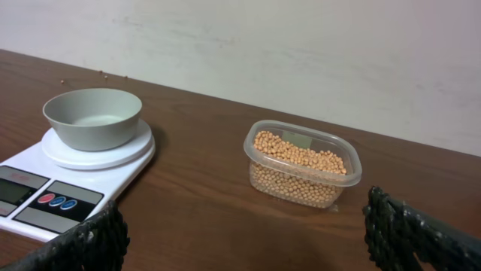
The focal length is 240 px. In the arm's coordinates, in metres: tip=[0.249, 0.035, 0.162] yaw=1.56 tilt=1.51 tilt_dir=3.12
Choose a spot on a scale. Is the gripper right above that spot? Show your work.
Scale: at (61, 181)
Spot straight below the gripper: below the image
Error right in the image ≈ -0.195 m
Error up in the image ≈ 0.161 m
Image right, in the arm's axes = (cos(yaw), sin(yaw)) = (cos(1.56), sin(1.56)) = (0.011, 1.000)
Image up, in the arm's axes = (-sin(yaw), cos(yaw)) = (-1.000, 0.011)
Move = error right × image right + error up × image up = -0.195 × (0.011, 1.000) + 0.161 × (-1.000, 0.011) = (-0.163, -0.193) m
Goal = tip + move = (0.249, 0.035) + (-0.163, -0.193) = (0.086, -0.158) m
Length of the move = √((-0.163)² + (-0.193)²) = 0.253 m
Lined up (within 0.02 m)? 0.253 ≥ 0.02, so no
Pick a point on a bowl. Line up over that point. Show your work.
Bowl: at (92, 115)
Spot straight below the gripper: below the image
Error right in the image ≈ -0.215 m
Error up in the image ≈ 0.279 m
Image right, in the arm's axes = (cos(yaw), sin(yaw)) = (cos(1.56), sin(1.56)) = (0.011, 1.000)
Image up, in the arm's axes = (-sin(yaw), cos(yaw)) = (-1.000, 0.011)
Move = error right × image right + error up × image up = -0.215 × (0.011, 1.000) + 0.279 × (-1.000, 0.011) = (-0.281, -0.212) m
Goal = tip + move = (0.249, 0.035) + (-0.281, -0.212) = (-0.032, -0.177) m
Length of the move = √((-0.281)² + (-0.212)²) = 0.352 m
Lined up before moving (within 0.02 m)? 0.352 ≥ 0.02, so no
